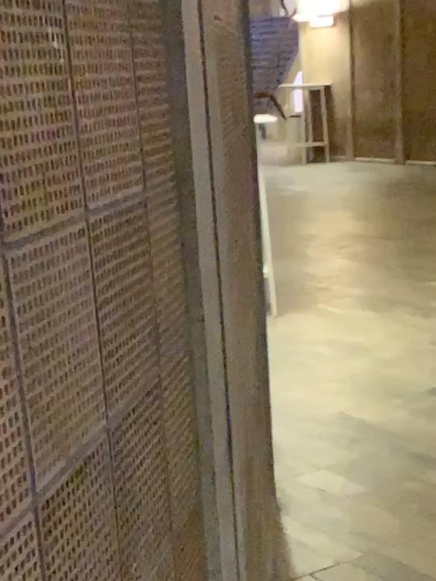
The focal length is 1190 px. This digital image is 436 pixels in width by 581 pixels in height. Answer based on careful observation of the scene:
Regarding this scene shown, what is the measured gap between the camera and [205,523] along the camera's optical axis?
1.92 meters

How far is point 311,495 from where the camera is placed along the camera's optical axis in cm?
407

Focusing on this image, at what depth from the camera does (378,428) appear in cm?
473

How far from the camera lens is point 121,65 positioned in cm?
152

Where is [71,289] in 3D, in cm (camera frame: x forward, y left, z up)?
(134, 16, 0)

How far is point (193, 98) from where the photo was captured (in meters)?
1.80

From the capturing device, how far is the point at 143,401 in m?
1.59

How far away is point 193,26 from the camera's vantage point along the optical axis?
181cm

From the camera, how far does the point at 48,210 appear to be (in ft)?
4.18

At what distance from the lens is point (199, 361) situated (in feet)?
6.16
